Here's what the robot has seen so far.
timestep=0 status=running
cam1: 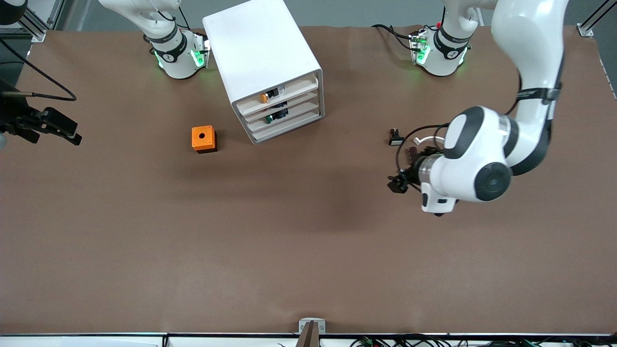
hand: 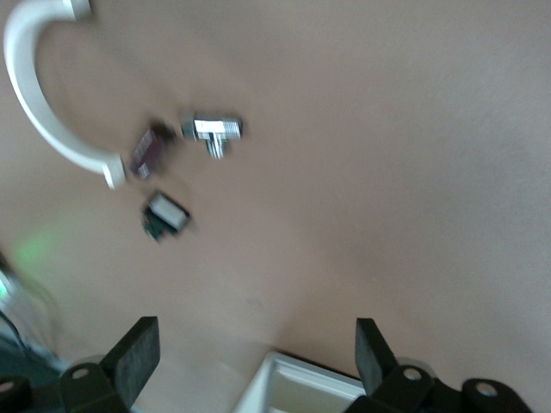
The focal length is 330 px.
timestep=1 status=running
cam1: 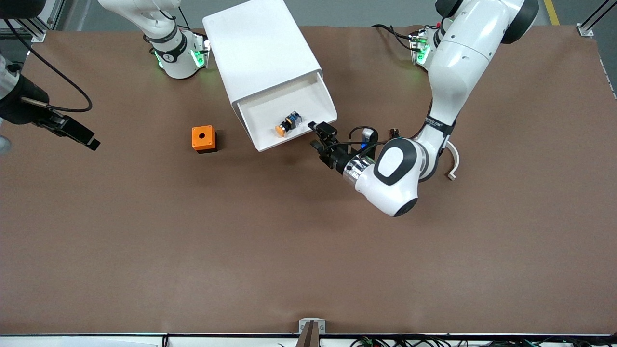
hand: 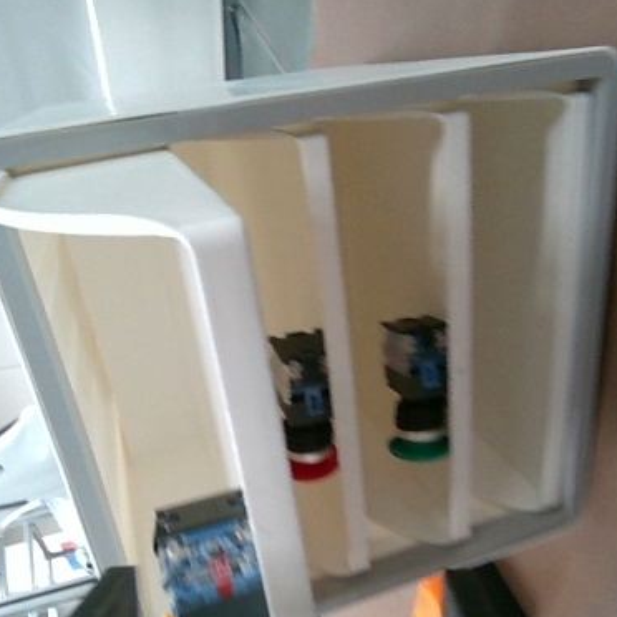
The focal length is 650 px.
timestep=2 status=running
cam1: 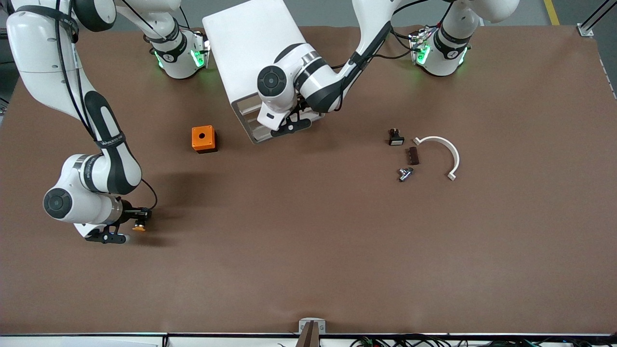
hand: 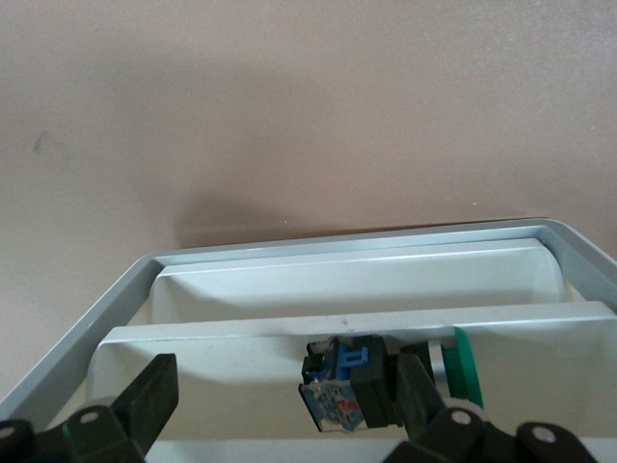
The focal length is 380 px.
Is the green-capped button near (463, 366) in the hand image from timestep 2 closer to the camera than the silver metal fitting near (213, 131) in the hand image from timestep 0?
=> yes
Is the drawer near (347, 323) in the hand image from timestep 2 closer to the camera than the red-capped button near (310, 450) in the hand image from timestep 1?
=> yes
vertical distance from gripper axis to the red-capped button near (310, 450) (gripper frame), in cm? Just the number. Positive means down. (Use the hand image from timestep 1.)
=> -0.4
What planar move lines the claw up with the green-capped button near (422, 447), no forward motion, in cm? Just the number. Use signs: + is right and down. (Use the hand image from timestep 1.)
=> [6.3, -0.2]
